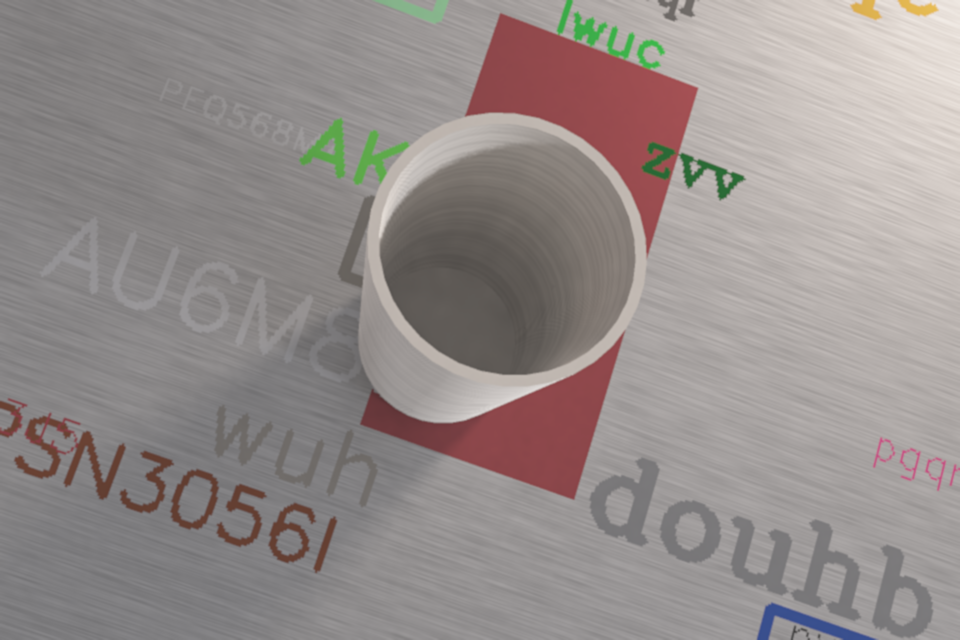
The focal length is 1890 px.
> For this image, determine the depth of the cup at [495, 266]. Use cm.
57.4 cm
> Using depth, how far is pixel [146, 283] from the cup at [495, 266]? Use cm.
10.6 cm
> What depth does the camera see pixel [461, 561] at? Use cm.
56.8 cm
